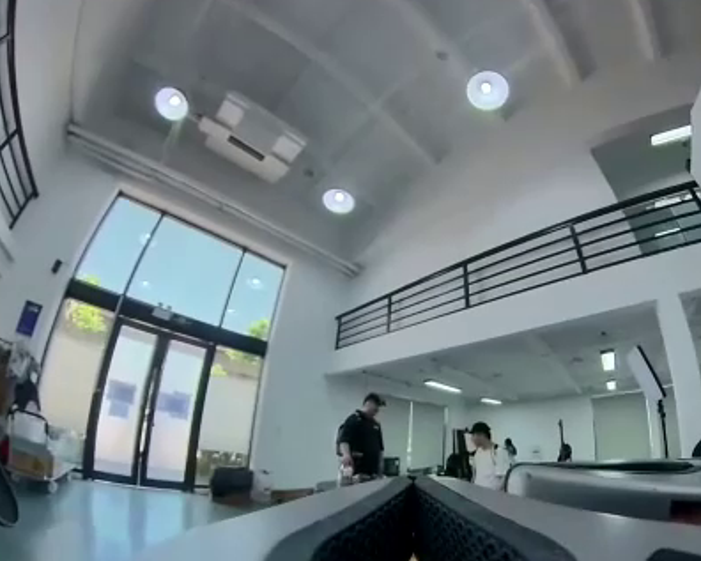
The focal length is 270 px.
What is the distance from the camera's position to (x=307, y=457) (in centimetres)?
396.7

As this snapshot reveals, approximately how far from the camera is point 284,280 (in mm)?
5186

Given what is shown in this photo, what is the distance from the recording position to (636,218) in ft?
6.38

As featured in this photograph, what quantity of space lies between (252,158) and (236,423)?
4105 mm

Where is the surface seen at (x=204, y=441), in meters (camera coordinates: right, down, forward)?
(-2.347, 2.280, 3.460)

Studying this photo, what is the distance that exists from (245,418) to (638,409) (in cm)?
852.7

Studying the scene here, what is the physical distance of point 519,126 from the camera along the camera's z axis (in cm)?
359.3

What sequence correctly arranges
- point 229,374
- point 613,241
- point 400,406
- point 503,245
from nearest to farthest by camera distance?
point 613,241, point 503,245, point 229,374, point 400,406

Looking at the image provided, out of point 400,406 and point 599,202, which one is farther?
point 400,406

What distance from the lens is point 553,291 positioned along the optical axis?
2239 mm

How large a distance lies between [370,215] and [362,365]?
3.23 meters

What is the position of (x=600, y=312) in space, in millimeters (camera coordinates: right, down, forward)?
(2255, 166, 1776)

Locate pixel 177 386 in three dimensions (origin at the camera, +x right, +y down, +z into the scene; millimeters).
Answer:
(-2679, 1442, 3624)

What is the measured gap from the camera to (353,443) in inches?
99.50

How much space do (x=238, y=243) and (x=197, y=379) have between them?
2470 millimetres

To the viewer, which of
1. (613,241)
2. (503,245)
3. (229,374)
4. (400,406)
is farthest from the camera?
(400,406)

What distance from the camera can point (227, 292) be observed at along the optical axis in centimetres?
459.9

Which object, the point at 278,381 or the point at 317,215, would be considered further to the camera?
the point at 317,215

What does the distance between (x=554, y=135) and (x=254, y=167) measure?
4.44 meters

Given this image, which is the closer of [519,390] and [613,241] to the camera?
[613,241]

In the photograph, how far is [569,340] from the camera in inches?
104.73

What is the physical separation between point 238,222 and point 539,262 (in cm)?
482.5

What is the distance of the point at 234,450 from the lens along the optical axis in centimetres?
363.1
